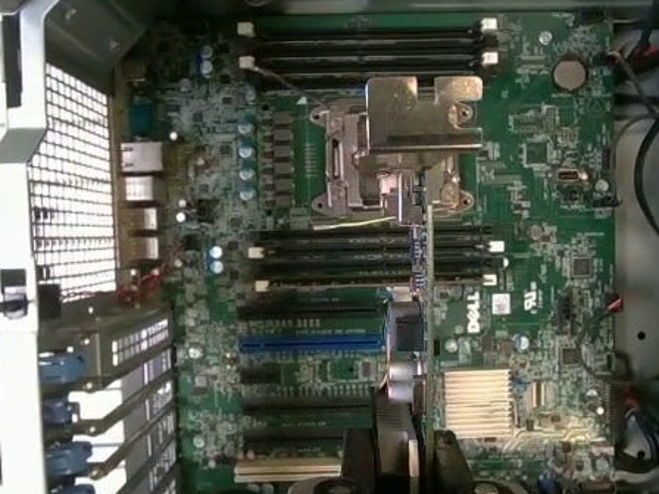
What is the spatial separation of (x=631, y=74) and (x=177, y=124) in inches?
10.96

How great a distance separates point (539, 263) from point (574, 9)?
0.529 feet

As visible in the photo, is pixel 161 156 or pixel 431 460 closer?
pixel 431 460

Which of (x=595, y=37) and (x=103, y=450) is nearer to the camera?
(x=103, y=450)

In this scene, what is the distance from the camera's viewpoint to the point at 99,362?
268mm

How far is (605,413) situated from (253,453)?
23.0cm

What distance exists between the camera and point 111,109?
34.0 cm

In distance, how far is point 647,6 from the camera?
0.36 m

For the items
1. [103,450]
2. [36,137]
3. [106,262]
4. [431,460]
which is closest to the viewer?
[431,460]

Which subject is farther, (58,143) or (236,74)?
(236,74)

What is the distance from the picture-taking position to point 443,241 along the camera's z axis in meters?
0.36

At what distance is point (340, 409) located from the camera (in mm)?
371

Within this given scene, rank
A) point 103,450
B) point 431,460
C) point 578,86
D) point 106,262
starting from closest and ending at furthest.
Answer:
point 431,460 < point 103,450 < point 106,262 < point 578,86

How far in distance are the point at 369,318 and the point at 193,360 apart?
117mm

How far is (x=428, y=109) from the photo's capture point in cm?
14.9

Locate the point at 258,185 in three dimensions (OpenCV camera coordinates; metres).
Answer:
(-0.044, -0.038, 0.370)

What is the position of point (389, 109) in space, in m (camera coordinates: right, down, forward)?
(0.015, -0.035, 0.149)

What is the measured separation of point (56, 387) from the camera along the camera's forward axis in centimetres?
25.8

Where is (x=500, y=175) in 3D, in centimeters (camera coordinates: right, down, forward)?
(10.9, -4.5, 36.6)

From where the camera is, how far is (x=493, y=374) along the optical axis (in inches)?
14.33

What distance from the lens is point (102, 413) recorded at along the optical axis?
271 mm

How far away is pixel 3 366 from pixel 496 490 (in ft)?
0.64

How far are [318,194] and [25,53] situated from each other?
0.18m
